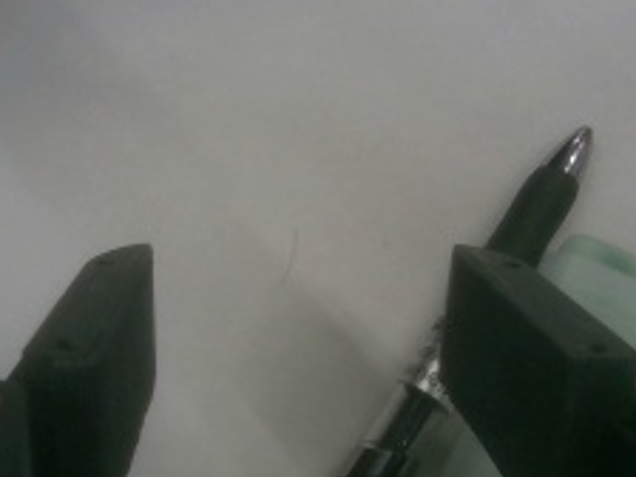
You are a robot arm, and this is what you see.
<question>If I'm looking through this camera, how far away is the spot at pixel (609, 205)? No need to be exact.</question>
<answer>About 0.15 m.</answer>
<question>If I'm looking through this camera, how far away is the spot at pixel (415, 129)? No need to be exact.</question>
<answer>About 0.16 m.</answer>
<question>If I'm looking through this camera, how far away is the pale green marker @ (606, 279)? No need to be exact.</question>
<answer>About 0.13 m.</answer>
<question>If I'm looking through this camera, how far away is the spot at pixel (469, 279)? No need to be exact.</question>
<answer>About 0.09 m.</answer>
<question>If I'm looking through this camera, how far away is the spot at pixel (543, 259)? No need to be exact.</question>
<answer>About 0.14 m.</answer>
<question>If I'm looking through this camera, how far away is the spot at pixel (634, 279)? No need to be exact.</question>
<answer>About 0.13 m.</answer>
